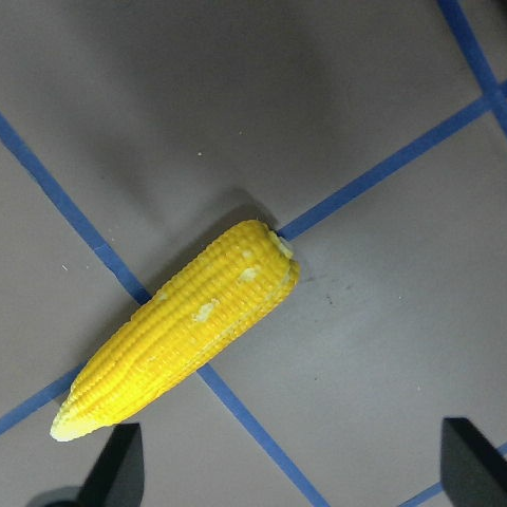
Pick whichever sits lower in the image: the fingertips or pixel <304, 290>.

the fingertips

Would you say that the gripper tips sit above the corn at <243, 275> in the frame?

no

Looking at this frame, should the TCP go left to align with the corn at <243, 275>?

yes

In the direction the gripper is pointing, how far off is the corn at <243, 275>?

4.0 in

